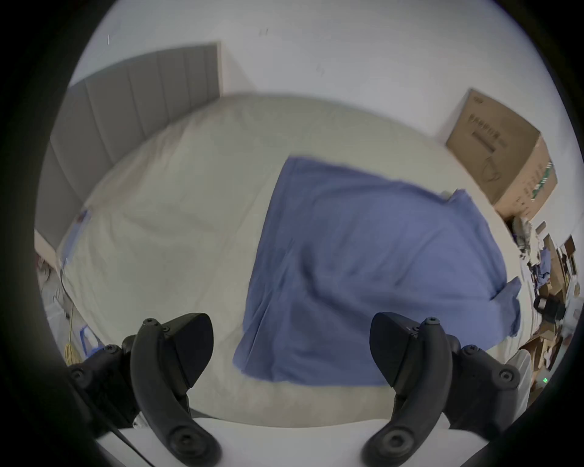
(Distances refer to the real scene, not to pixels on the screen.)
d(the point at (355, 280), the point at (279, 351)): 12 centimetres.
sensor-to-point at (322, 178) distance: 31 centimetres.
the point at (348, 258) depth (from camera): 22 centimetres.
further back: the point at (355, 280) or the point at (279, 351): The point at (355, 280).
camera range to the point at (344, 169): 34 centimetres.
camera range to the point at (244, 252): 21 centimetres.
the point at (243, 300) camera depth: 18 centimetres.
